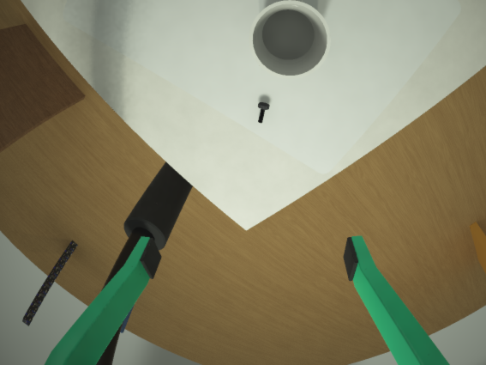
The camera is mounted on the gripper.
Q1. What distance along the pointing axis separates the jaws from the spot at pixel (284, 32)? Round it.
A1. 9 in

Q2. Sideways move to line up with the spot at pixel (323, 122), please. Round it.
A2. 3 in to the right

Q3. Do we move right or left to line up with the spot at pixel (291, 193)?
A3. Right

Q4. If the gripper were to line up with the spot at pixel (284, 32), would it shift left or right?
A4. Right

